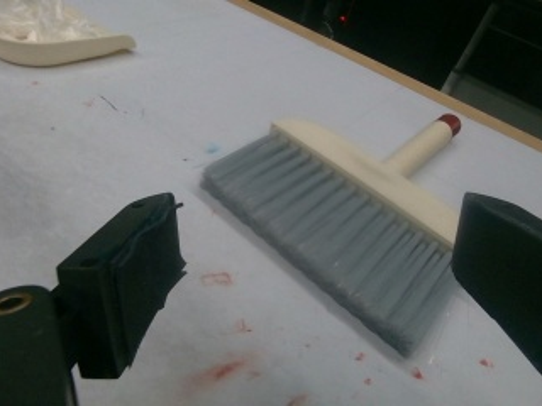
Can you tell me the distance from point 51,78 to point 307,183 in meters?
0.207

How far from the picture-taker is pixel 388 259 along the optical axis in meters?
0.199

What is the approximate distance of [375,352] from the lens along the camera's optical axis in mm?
170

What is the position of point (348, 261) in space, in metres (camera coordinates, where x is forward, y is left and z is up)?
(0.193, -0.041, -0.031)

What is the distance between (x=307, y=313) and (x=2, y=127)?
21.0cm

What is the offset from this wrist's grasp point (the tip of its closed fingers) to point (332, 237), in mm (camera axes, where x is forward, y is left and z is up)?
(89, -20, -13)

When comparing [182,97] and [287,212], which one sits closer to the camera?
[287,212]

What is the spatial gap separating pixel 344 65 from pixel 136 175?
1.009 ft

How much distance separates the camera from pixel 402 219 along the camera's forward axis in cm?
22.0

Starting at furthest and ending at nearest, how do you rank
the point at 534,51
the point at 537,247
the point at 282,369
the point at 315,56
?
the point at 534,51, the point at 315,56, the point at 282,369, the point at 537,247

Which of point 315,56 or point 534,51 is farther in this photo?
point 534,51

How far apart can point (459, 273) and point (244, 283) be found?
112 mm

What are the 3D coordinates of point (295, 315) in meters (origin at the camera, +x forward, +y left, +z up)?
(0.176, -0.012, -0.054)

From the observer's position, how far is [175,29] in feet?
1.301

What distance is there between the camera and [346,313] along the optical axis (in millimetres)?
182

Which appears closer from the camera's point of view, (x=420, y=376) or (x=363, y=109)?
(x=420, y=376)

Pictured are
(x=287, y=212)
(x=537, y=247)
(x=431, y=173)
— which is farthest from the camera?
(x=431, y=173)

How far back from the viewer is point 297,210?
0.208 meters

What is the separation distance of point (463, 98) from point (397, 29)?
1.421 ft

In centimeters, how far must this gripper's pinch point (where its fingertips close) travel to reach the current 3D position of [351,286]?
8.5

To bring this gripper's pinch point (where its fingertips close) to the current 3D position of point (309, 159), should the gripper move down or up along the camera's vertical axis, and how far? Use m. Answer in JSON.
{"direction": "up", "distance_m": 0.035}

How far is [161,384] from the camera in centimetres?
14.2

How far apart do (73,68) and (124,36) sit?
5.1cm

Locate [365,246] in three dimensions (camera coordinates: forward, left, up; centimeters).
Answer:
(20.2, -5.2, -2.4)

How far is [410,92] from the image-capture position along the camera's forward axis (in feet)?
1.376

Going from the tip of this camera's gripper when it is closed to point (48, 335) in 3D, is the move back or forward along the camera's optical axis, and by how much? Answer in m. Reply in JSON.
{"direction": "back", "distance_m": 0.057}

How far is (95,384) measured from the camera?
0.138 meters
